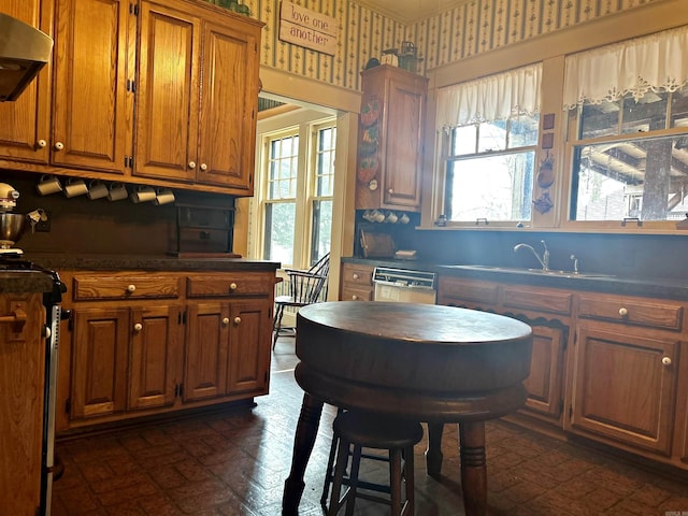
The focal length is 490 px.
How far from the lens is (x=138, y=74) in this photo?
8.74ft

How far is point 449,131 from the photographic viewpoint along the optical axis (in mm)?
4180

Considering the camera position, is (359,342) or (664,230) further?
(664,230)

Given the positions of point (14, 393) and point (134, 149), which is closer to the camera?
point (14, 393)

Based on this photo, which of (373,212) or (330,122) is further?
(330,122)

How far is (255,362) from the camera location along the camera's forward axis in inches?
114

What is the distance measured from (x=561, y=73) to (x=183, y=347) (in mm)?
2996

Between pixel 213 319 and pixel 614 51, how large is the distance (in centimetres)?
295

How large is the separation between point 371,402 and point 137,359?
1638mm

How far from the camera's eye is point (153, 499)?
1892mm

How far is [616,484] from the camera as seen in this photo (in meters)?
2.19

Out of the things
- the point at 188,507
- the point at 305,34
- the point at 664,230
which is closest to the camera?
the point at 188,507

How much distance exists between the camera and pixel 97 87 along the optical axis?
2.56 metres

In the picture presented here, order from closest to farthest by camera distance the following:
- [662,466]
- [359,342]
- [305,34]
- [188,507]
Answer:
[359,342], [188,507], [662,466], [305,34]

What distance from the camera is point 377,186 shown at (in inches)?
157

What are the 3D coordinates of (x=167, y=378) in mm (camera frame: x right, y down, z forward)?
(-938, 641, 2588)

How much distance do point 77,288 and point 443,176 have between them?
2970 mm

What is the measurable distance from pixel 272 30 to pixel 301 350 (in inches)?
113

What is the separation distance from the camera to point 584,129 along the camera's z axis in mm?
3273

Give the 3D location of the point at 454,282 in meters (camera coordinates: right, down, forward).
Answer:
(0.72, 0.16, 3.19)

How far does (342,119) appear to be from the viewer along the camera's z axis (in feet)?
13.7

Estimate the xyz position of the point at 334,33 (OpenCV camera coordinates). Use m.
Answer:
(-0.07, -1.80, 3.92)

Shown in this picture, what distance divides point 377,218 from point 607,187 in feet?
5.68
